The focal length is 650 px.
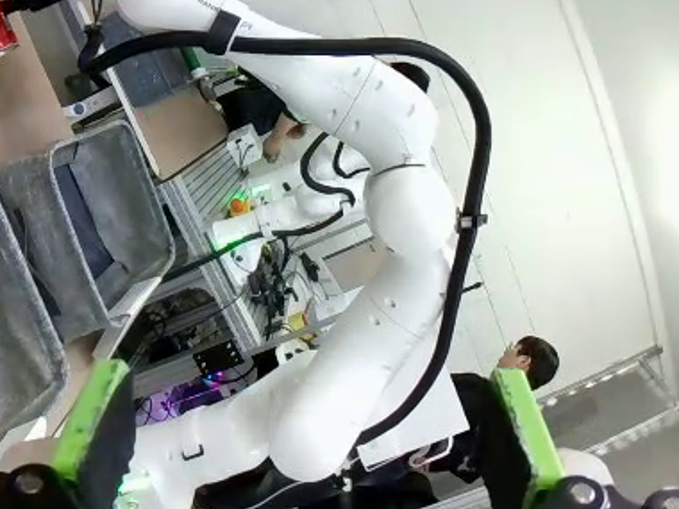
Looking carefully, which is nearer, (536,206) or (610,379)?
(536,206)

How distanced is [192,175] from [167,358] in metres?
0.622

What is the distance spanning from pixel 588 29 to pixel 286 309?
205.8 cm

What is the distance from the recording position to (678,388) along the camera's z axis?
3.554 meters

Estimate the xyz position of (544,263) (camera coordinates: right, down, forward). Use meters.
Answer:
(1.116, 0.056, 3.422)

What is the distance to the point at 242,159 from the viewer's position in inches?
110.49

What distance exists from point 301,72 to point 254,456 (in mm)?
549

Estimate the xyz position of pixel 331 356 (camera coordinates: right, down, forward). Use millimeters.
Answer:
(-9, 133, 843)

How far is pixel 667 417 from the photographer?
3.511 m

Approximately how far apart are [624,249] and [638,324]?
0.533 metres

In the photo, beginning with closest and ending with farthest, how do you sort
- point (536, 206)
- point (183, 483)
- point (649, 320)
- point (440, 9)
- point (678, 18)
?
1. point (183, 483)
2. point (678, 18)
3. point (440, 9)
4. point (536, 206)
5. point (649, 320)

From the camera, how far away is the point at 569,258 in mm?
3422

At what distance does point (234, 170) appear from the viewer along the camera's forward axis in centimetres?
267.1

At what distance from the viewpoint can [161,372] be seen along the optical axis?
206.4 cm

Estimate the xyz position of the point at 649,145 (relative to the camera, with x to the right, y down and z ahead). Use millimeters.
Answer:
(1540, -512, 2927)

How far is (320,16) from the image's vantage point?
9.471ft

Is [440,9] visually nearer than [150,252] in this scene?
No

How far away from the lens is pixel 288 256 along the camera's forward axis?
7.857 feet

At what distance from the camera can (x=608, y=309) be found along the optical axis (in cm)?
357.7

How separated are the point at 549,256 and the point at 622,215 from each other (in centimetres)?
48.0

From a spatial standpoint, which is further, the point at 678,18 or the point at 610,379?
the point at 610,379

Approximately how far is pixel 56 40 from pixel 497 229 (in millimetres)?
2367

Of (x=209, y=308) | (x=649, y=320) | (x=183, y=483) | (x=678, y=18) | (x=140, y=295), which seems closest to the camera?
(x=140, y=295)
